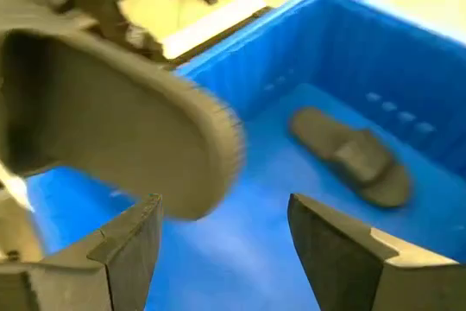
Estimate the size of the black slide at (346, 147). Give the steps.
Real span ~ 23.7 cm
Edges: (303, 108), (407, 201)
Apparent span = sqrt((407 - 303)**2 + (201 - 108)**2) = 140 px
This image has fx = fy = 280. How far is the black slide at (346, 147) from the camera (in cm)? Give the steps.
Distance = focal length * real span / apparent span = 280 * 23.7 / 140 = 47.4 cm
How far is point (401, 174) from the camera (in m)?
0.46
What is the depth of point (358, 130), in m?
0.51
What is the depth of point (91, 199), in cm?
45.1
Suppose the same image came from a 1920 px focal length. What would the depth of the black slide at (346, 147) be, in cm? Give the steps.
Distance = focal length * real span / apparent span = 1920 * 23.7 / 140 = 325.0 cm
